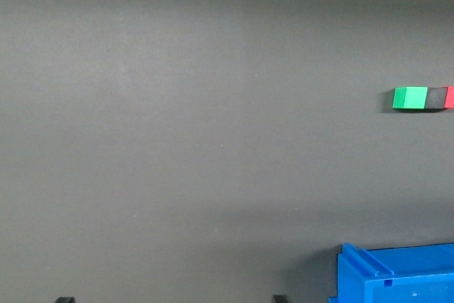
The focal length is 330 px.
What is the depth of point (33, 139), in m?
0.607
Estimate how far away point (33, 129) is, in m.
0.603
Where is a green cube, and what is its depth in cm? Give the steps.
Location: (408, 97)
Edges: (410, 87), (410, 108)
Span in the image = 108 - 87 = 21 px
True span ~ 3.6 cm
Distance = focal length * true span / span in the image = 330 * 3.6 / 21 = 56.6 cm
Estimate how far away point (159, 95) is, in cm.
59.0
